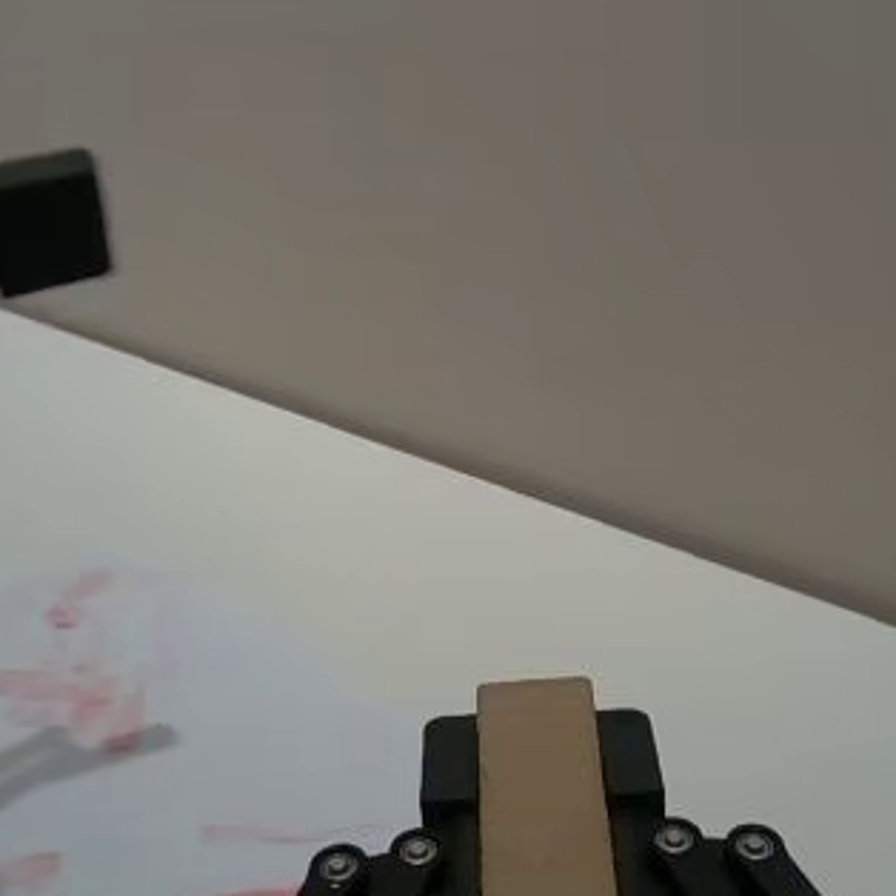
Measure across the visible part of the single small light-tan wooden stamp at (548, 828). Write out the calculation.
Physical size ≈ 1.6 cm
Edges: (481, 833), (609, 825)
Apparent size = √((609 - 481)² + (833 - 825)²) = 128 px
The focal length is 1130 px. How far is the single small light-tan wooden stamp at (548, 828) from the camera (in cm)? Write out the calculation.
Distance from the camera = focal length · physical size / apparent size = 1130 · 1.6 / 128 = 14.1 cm
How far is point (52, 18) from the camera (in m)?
0.510
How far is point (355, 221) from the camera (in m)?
0.465
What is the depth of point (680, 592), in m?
0.415
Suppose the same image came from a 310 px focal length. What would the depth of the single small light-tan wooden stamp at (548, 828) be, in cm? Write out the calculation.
Distance from the camera = focal length · physical size / apparent size = 310 · 1.6 / 128 = 3.9 cm
